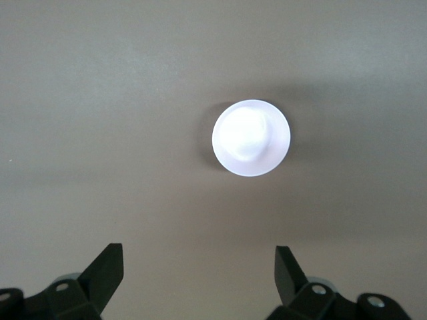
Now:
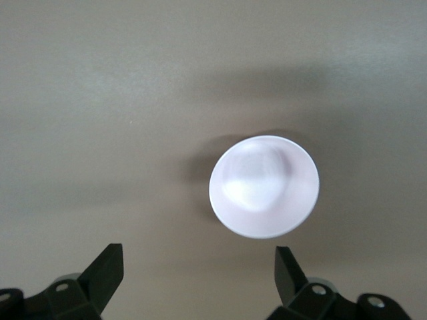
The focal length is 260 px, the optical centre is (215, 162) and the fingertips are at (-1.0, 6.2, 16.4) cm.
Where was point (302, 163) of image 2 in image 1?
[279, 123]
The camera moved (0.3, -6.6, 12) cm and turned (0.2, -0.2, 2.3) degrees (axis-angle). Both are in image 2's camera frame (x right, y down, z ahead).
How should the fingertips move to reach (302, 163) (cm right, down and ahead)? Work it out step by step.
Same point in image 1: (279, 123)
Lens distortion: small
Corrected for the turn = (279, 123) rotated by (-0.2, 0.2, -2.3) degrees = (278, 121)
Shift in y = 121 − 163 = -42 px
Pixels from centre = 121 − 162 = -41 px
Depth = (focal length × move down − pixels from centre × move ahead) / shift = (260 × (-6.6) − (-41) × 12) / (-42) = (-1716 − (-492)) / (-42) = -1224 / (-42) = 29.1 cm
Right of the camera = (x − centre x) × depth / focal length = (302 − 215) × 29.1 / 260 = 9.7 cm
Down from the camera = (y − centre y) × depth / focal length = (163 − 162) × 29.1 / 260 = 0.1 cm
From the fingertips = (right, down, depth) − fingertips = (9.7, 0.1, 29.1) − (-1.0, 6.2, 16.4) = (10.7, -6.1, 12.7) cm
Would closing now pinch that exact spot? no
